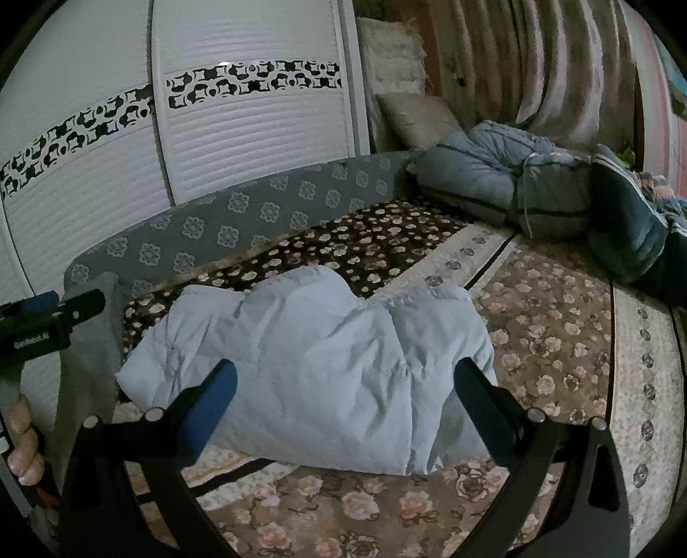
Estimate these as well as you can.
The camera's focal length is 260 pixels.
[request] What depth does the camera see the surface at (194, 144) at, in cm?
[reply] ~87.4 centimeters
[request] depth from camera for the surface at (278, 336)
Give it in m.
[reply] ~0.303 meters
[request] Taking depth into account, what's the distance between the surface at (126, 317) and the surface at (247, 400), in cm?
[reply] ~59.8 centimeters
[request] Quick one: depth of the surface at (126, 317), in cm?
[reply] ~56.9 centimeters
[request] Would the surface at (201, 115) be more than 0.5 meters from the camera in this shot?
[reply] yes
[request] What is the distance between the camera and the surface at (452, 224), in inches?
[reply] ~38.0 inches
